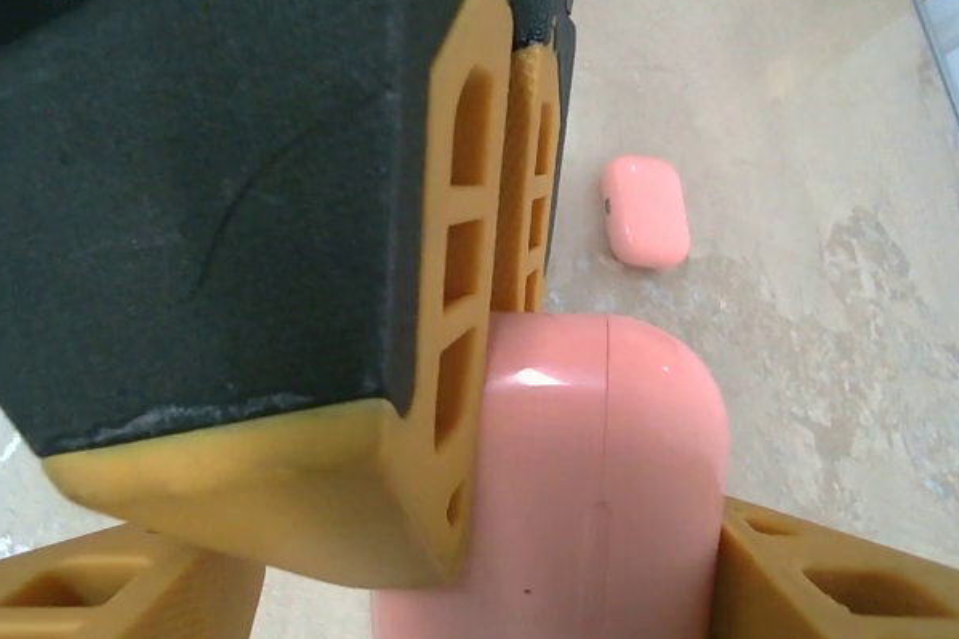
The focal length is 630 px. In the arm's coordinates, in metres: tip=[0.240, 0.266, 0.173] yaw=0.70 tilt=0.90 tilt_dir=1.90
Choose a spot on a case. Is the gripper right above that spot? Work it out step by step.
Case: pixel (599, 510)
Spot straight below the gripper: (471, 524)
Error right in the image ≈ 0.002 m
Error up in the image ≈ 0.002 m
Image right, in the arm's axes = (cos(yaw), sin(yaw)) = (cos(0.70), sin(0.70)) = (0.765, 0.644)
Image up, in the arm's axes = (-sin(yaw), cos(yaw)) = (-0.644, 0.765)
Move = error right × image right + error up × image up = 0.002 × (0.765, 0.644) + 0.002 × (-0.644, 0.765) = (0.000, 0.003) m
Target = tip + move = (0.240, 0.266) + (0.000, 0.003) = (0.240, 0.269) m
Distance to move = √(0.000² + 0.003²) = 0.003 m
Lined up (within 0.02 m)? 0.003 < 0.02, so yes
